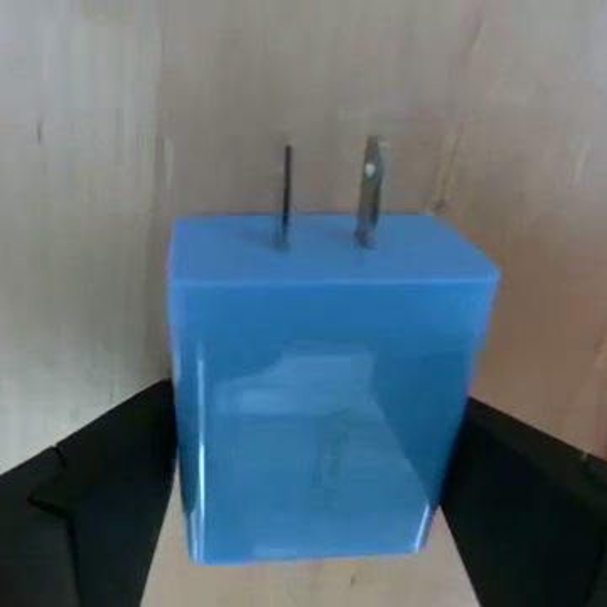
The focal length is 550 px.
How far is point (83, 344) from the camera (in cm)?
9.8
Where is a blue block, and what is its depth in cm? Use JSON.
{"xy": [331, 329], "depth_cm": 7.7}
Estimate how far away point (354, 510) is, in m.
0.093
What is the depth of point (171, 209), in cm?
8.9
